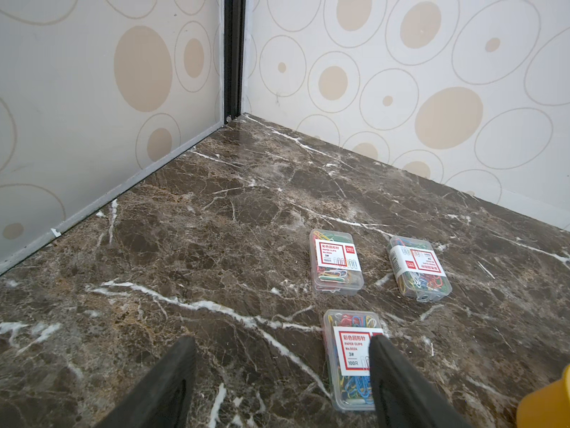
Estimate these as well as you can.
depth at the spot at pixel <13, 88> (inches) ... 9
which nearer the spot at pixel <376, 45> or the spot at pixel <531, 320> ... spot at pixel <531, 320>
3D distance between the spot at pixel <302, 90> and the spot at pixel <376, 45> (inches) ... 6
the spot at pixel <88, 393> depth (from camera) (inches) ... 7
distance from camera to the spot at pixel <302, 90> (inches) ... 20
